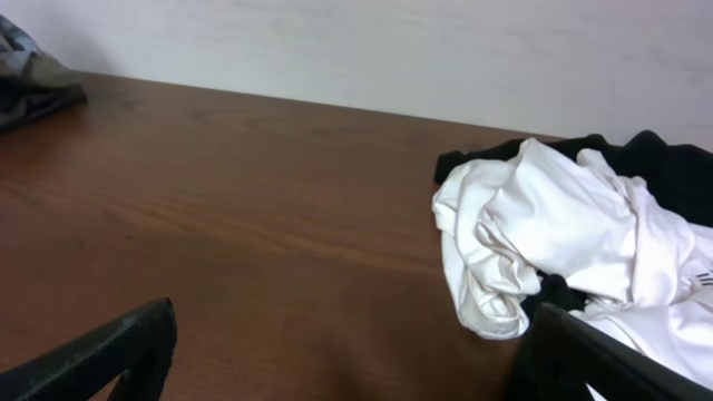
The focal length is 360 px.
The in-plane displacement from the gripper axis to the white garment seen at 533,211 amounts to 5 in right and 2 in down.
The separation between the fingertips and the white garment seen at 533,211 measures 9 in.
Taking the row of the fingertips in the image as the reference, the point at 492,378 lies below it.
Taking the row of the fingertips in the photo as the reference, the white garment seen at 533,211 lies above it.
